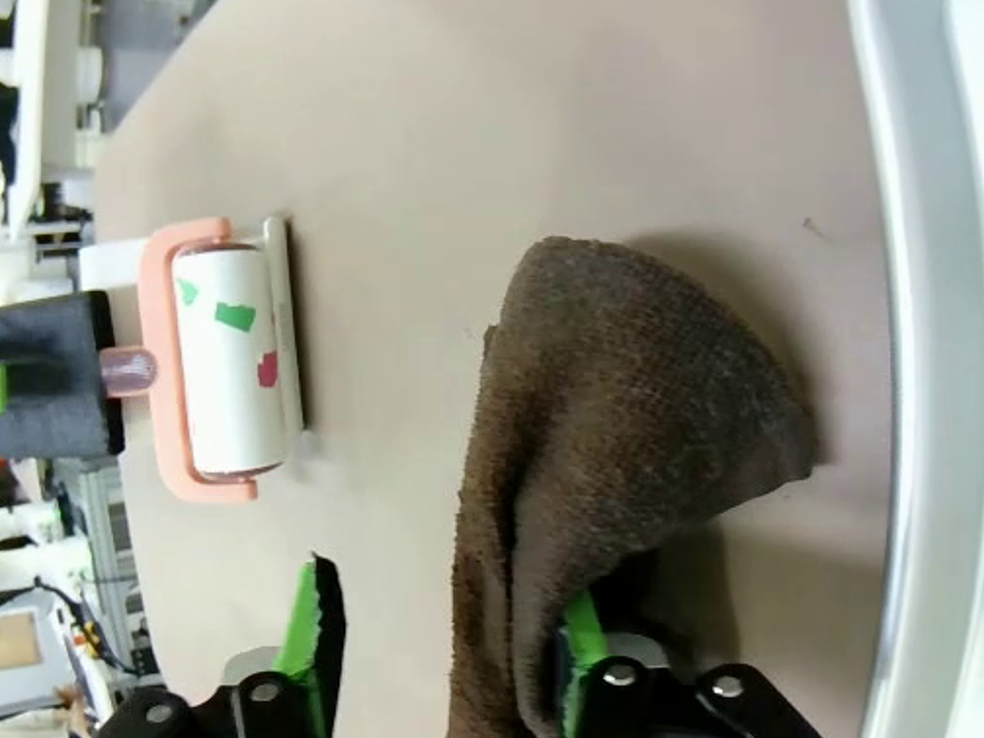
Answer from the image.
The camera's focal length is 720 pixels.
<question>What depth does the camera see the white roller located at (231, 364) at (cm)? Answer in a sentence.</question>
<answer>The distance between the lens and the white roller located at (231, 364) is 31.9 centimeters.</answer>
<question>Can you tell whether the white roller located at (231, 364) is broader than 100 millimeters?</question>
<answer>No</answer>
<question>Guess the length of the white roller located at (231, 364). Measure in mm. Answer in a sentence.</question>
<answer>Tip to tip, the white roller located at (231, 364) measures about 105 millimeters.</answer>
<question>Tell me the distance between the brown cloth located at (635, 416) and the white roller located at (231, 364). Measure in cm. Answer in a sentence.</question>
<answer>The estimated distance from the white roller located at (231, 364) to the brown cloth located at (635, 416) is 23.4 centimeters.</answer>
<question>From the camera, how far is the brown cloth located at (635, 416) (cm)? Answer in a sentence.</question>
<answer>The depth of the brown cloth located at (635, 416) is 12.1 centimeters.</answer>
